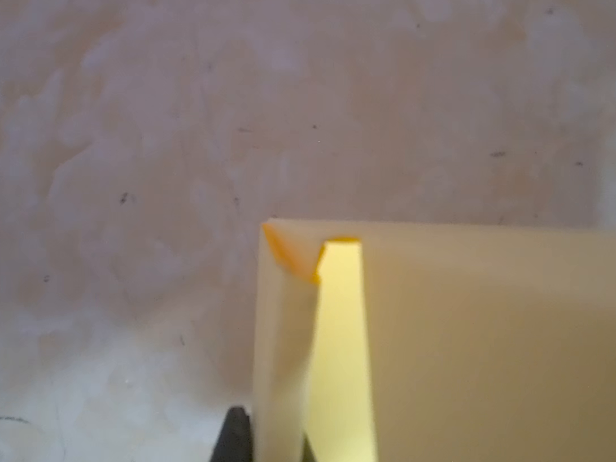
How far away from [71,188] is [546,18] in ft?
0.65

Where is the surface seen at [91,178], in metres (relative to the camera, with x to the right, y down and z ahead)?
(-0.084, -0.019, 0.137)

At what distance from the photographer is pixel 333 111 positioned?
150mm

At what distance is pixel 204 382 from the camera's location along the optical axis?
14.9cm

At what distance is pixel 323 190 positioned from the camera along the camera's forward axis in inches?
5.97

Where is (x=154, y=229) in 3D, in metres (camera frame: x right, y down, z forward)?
(-0.060, -0.001, 0.142)

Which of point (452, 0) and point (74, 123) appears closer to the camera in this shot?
point (74, 123)

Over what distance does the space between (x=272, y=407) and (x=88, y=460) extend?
0.10 meters

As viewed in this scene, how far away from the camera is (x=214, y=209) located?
145 millimetres

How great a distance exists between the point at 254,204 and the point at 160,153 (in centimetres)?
4.1

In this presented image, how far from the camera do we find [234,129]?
0.14 m

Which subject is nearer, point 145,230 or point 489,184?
point 145,230

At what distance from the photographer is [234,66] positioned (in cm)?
14.3

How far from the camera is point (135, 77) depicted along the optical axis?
13.7 centimetres

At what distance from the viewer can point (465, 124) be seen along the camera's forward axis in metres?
0.16

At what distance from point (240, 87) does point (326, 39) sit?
1.49 inches

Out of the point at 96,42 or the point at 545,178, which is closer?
the point at 96,42

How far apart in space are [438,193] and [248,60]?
0.293ft

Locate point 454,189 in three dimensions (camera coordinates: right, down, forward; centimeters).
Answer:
(5.7, -1.6, 16.0)

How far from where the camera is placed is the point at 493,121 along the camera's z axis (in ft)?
0.53

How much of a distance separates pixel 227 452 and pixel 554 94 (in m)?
0.17
